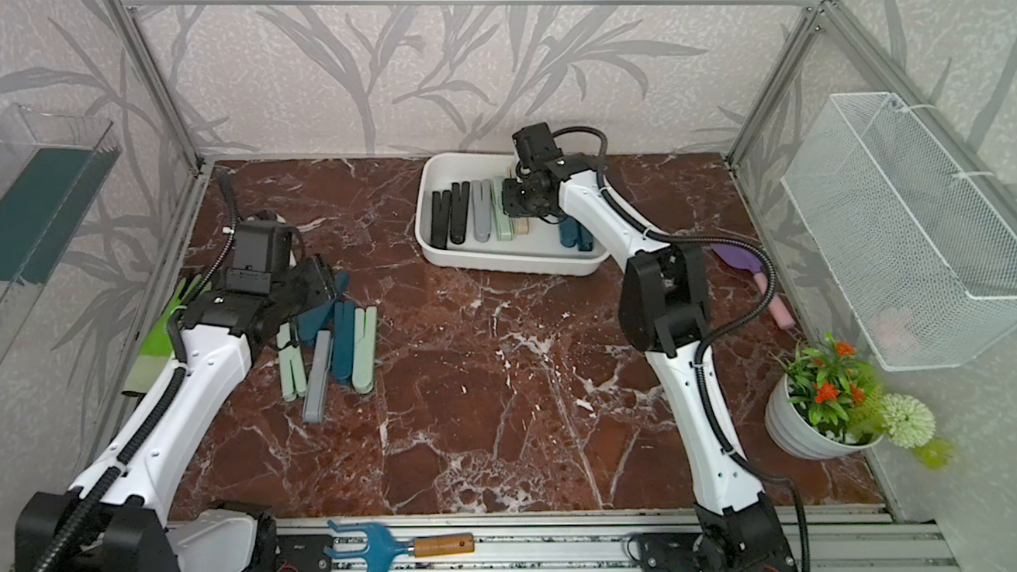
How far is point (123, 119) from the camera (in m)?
1.024
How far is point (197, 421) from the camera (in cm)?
49.2
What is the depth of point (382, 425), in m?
0.874
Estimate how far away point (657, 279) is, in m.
0.663
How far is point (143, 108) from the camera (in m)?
1.087
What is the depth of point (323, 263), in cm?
77.5
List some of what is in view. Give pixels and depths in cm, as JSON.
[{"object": "mint pruning pliers diagonal", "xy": [500, 226], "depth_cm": 107.6}, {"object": "grey-blue pruning pliers", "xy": [482, 193], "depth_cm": 113.7}, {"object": "mint pruning pliers", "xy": [293, 386], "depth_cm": 88.9}, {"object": "mint pruning pliers upright", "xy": [366, 322], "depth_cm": 95.7}, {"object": "grey pruning pliers", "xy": [314, 403], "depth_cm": 86.5}, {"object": "white rectangular storage box", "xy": [462, 222], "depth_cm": 109.3}]
